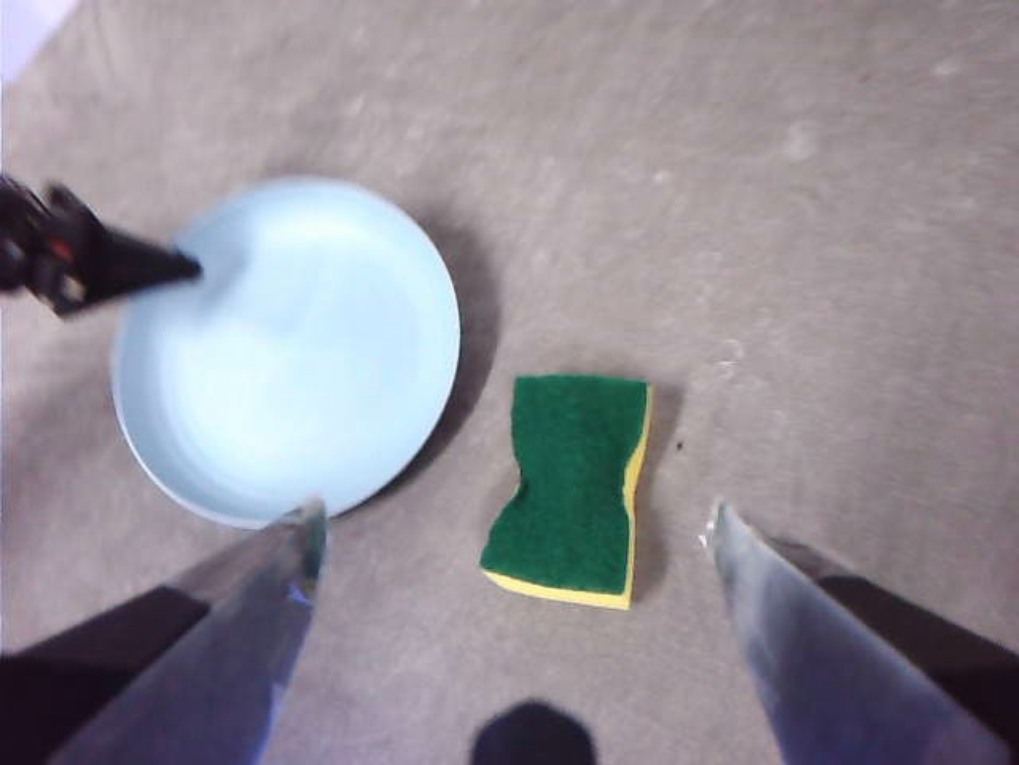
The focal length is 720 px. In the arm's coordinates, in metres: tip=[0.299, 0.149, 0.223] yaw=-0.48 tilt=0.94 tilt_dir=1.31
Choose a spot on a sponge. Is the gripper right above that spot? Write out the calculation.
Sponge: pixel (561, 541)
Where the gripper would land: (655, 684)
Gap right in the picture ≈ -0.031 m
Gap up in the picture ≈ 0.054 m
Picture right, in the arm's axes = (cos(yaw), sin(yaw)) = (cos(-0.48), sin(-0.48)) = (0.887, -0.462)
Picture up, in the arm's axes = (-sin(yaw), cos(yaw)) = (0.462, 0.887)
Move = gap right × picture right + gap up × picture up = -0.031 × (0.887, -0.462) + 0.054 × (0.462, 0.887) = (-0.003, 0.062) m
Goal = tip + move = (0.299, 0.149) + (-0.003, 0.062) = (0.296, 0.211) m
Distance to move = √((-0.003)² + 0.062²) = 0.062 m
Lined up (within 0.02 m)? 0.062 ≥ 0.02, so no
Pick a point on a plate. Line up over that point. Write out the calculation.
Plate: pixel (284, 378)
Where the gripper would land: (655, 684)
Gap right in the picture ≈ -0.209 m
Gap up in the picture ≈ 0.178 m
Picture right, in the arm's axes = (cos(yaw), sin(yaw)) = (cos(-0.48), sin(-0.48)) = (0.887, -0.462)
Picture up, in the arm's axes = (-sin(yaw), cos(yaw)) = (0.462, 0.887)
Move = gap right × picture right + gap up × picture up = -0.209 × (0.887, -0.462) + 0.178 × (0.462, 0.887) = (-0.103, 0.254) m
Goal = tip + move = (0.299, 0.149) + (-0.103, 0.254) = (0.196, 0.403) m
Distance to move = √((-0.103)² + 0.254²) = 0.274 m
Already lined up (within 0.02 m)? 0.274 ≥ 0.02, so no
